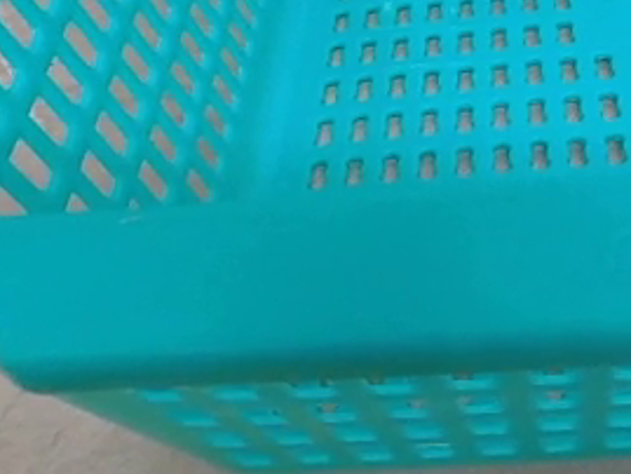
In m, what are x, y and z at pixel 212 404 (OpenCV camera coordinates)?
(-0.013, 0.023, 0.127)

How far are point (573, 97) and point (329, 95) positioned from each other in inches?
2.53

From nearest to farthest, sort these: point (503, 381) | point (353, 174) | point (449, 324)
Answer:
point (449, 324) → point (503, 381) → point (353, 174)

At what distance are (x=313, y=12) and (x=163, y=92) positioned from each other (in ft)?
0.255

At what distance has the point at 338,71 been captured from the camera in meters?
0.248

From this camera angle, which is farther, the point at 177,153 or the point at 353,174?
the point at 353,174

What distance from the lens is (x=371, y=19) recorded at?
0.264 meters

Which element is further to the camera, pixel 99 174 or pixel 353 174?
pixel 353 174

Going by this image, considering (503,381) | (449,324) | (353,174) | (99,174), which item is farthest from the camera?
(353,174)

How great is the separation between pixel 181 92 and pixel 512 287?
0.462 ft

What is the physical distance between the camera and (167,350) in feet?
0.291

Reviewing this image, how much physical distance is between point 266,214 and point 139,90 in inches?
4.28

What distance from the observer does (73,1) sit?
0.182 metres

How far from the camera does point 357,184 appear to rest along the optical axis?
0.733ft

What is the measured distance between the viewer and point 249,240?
0.308 feet

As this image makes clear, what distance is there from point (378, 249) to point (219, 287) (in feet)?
0.052

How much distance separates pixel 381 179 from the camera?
0.219 meters

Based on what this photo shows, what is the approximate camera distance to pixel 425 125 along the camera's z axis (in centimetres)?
23.2

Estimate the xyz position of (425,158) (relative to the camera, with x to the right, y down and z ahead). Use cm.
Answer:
(2.7, -1.9, 22.4)

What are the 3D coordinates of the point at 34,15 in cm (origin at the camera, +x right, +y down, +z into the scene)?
(-4.8, -3.9, 17.1)

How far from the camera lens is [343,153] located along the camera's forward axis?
0.228 m

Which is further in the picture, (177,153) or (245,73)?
(245,73)

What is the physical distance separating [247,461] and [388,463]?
0.025 meters
